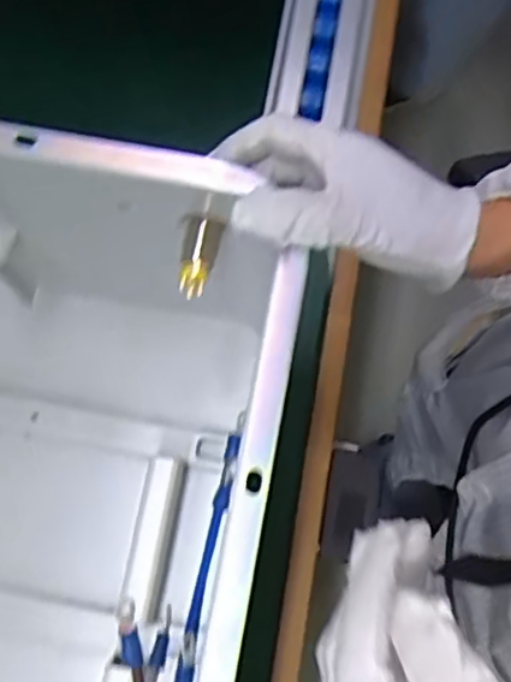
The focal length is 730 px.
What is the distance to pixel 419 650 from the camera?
22.2 cm

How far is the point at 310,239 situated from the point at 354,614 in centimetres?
15.3

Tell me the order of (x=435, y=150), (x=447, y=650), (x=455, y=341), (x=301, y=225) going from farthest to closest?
(x=435, y=150), (x=455, y=341), (x=301, y=225), (x=447, y=650)

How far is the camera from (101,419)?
0.503 meters

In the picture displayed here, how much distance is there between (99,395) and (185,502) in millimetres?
96

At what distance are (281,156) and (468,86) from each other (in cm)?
116.7

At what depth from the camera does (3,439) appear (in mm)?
492

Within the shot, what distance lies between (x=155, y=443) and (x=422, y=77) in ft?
3.485

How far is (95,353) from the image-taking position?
51.6 centimetres

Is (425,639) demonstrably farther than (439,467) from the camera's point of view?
No

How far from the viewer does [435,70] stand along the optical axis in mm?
1333

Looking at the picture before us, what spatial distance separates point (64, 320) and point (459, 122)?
115.1cm

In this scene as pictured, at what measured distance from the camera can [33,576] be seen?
48.0 centimetres

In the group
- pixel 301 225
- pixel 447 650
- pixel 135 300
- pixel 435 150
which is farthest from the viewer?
pixel 435 150

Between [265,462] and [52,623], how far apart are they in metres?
0.264

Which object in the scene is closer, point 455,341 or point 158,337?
point 158,337

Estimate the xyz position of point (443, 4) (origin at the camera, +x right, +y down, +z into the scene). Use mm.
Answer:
(291, -524, 1143)

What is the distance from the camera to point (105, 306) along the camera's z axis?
52.6 cm

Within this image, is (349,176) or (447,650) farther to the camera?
(349,176)

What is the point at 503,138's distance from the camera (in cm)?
150.1

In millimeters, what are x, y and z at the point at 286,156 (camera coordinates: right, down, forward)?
(15, -91, 360)

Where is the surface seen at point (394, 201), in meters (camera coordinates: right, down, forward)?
(0.064, -0.064, 0.339)

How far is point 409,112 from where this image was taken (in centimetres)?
138.2
